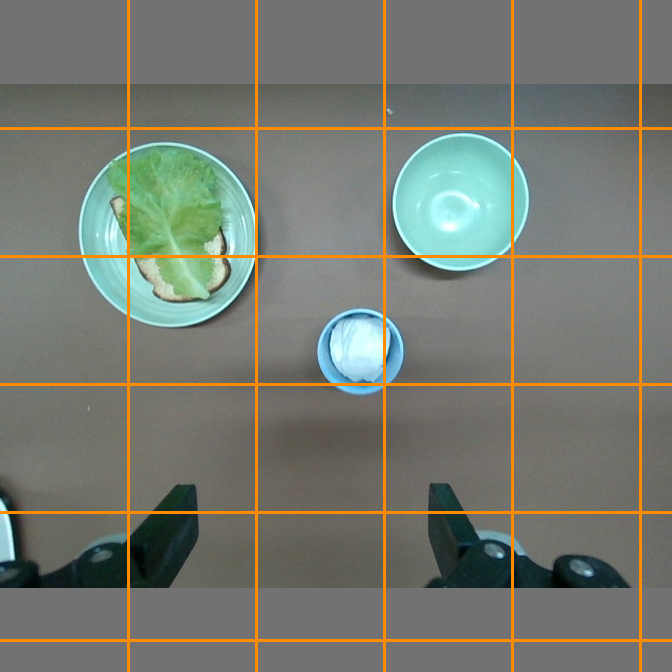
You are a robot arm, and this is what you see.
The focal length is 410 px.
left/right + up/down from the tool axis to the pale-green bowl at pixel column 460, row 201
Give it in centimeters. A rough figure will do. For the TCP to aim directly at the pale-green bowl at pixel column 460, row 201, the required in-plane correction is 14cm to the right and 19cm up.
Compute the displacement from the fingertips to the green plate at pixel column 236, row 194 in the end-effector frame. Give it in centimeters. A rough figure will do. Relative to the gripper's fingertips, the green plate at pixel column 236, row 194 is positioned 10cm to the left, 20cm up and 31cm forward.
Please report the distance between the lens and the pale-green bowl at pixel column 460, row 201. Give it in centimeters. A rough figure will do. The pale-green bowl at pixel column 460, row 201 has a depth from the camera of 44cm.
